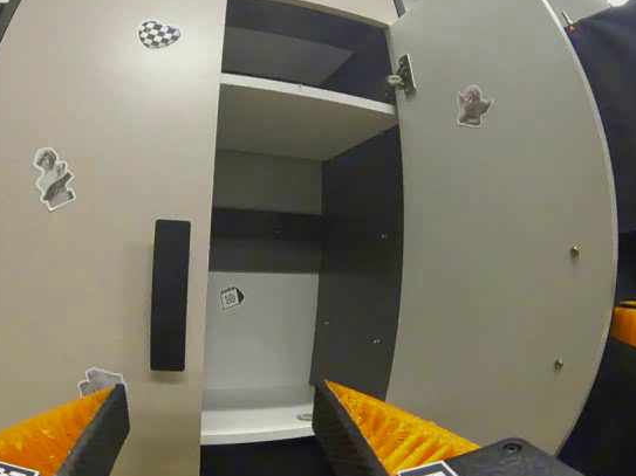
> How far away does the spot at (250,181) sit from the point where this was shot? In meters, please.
That's 0.632 meters.
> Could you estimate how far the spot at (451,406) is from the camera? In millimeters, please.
320 millimeters or so.
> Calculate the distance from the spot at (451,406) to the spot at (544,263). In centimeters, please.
Approximately 17.9 centimeters.
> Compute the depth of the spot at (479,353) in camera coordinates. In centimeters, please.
It's roughly 30.4 centimeters from the lens.
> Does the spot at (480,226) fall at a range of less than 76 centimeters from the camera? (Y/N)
Y
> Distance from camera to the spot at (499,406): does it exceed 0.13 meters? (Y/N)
Y
